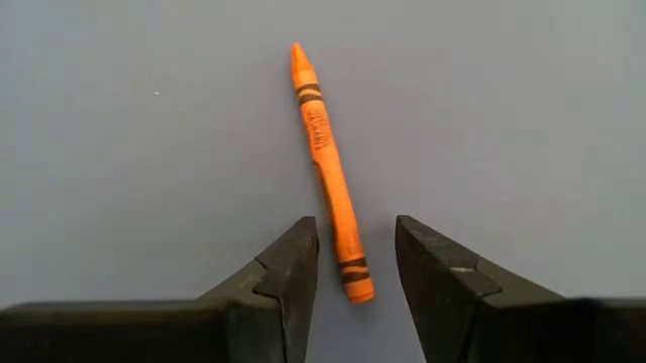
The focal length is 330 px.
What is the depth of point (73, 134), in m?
0.099
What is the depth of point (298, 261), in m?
0.076
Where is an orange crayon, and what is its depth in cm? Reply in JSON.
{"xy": [357, 281], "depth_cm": 9.8}
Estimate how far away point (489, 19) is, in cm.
12.9
